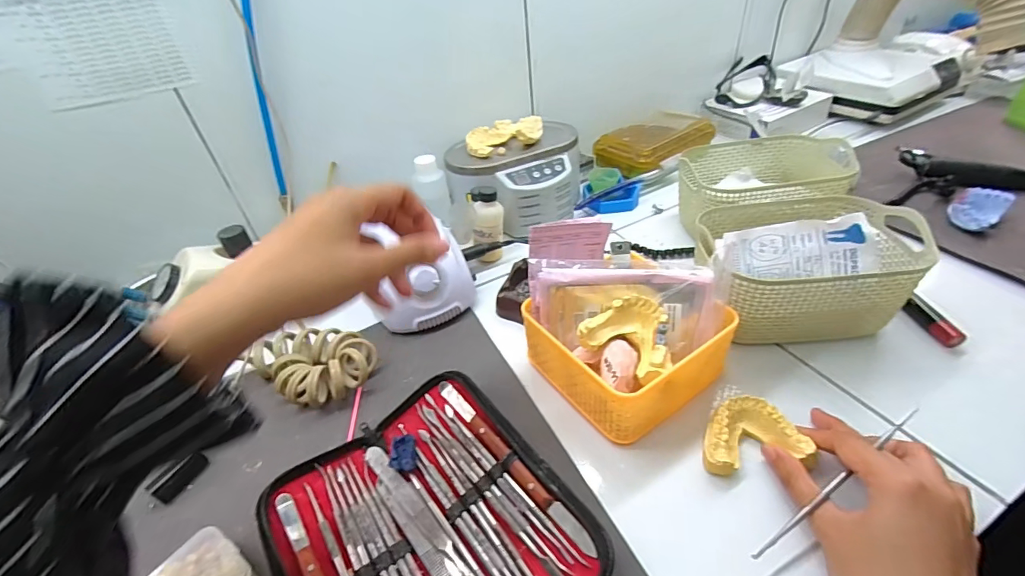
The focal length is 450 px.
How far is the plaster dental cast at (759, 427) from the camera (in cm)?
32.6
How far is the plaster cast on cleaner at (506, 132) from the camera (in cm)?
57.7
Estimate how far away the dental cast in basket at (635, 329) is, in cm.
34.9
